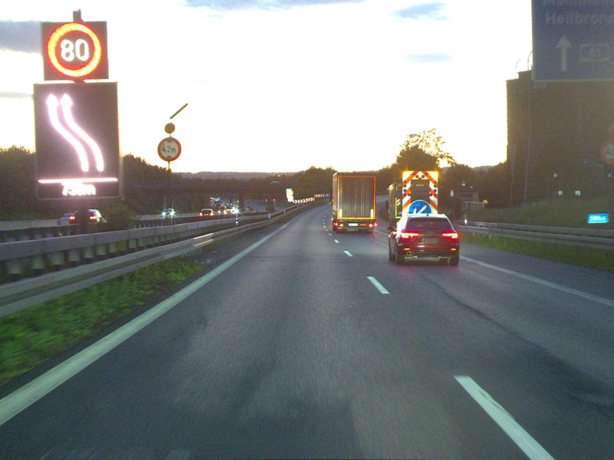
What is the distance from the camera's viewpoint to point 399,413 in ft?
33.1

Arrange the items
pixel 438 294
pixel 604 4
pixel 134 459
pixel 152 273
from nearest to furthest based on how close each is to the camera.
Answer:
pixel 134 459, pixel 438 294, pixel 152 273, pixel 604 4

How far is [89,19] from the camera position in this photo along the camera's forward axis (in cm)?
2780

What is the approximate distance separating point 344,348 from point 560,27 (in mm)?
26426

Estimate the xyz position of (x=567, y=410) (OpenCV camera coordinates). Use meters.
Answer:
(2.03, 1.40, 10.25)

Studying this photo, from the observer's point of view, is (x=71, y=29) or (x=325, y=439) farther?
(x=71, y=29)

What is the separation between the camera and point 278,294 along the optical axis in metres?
23.9

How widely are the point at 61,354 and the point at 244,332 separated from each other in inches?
131

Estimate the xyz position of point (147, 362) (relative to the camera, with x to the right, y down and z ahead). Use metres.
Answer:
(-1.60, 1.32, 13.19)

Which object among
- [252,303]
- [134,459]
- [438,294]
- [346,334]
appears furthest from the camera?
[438,294]

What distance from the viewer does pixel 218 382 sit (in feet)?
38.8

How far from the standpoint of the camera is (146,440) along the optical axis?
29.0ft

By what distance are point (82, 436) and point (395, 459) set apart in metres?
2.25

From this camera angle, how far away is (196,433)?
358 inches

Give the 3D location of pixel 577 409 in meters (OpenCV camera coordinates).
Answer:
(2.12, 1.40, 10.30)

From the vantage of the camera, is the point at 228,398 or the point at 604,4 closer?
the point at 228,398

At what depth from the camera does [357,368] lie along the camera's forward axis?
12.9 meters

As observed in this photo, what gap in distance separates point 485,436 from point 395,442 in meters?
0.68

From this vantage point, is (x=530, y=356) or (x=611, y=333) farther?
(x=611, y=333)

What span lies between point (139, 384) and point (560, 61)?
2960 centimetres

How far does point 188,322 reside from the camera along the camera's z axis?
17.9 m

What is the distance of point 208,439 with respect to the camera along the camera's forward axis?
892cm

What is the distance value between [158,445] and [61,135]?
19.9m
